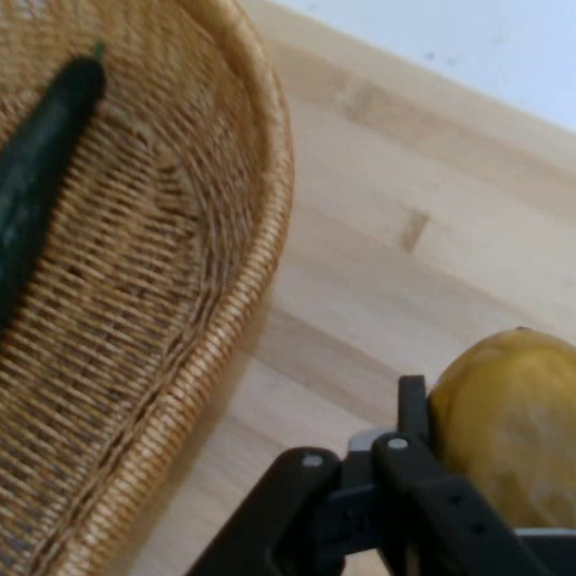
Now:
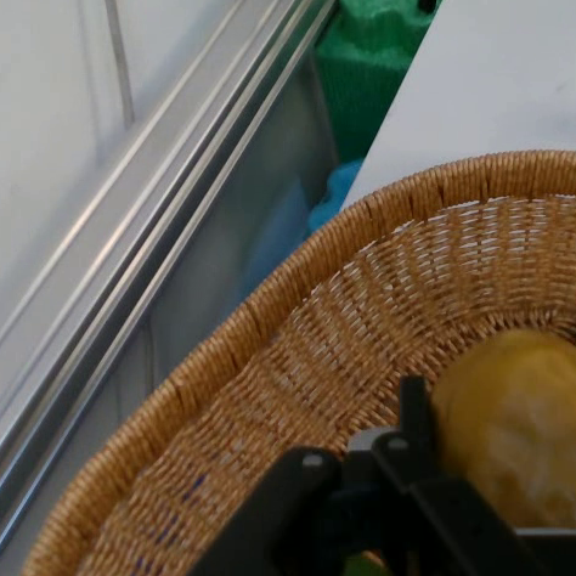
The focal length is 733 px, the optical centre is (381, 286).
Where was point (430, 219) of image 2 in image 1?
out of view
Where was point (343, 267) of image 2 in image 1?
out of view
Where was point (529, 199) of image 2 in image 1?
out of view
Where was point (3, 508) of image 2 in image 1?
out of view
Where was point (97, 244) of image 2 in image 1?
out of view
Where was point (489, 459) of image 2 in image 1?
moved
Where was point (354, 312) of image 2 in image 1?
out of view
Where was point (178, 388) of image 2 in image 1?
out of view
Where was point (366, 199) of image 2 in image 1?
out of view
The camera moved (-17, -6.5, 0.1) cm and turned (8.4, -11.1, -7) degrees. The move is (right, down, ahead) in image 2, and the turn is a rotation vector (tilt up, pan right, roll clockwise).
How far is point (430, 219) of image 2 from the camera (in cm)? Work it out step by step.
In image 1: out of view, so can't triangulate
Depth by eye ≈ 35.7 cm
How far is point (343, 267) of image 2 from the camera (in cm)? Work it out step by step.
In image 1: out of view, so can't triangulate
Depth by eye ≈ 34.9 cm
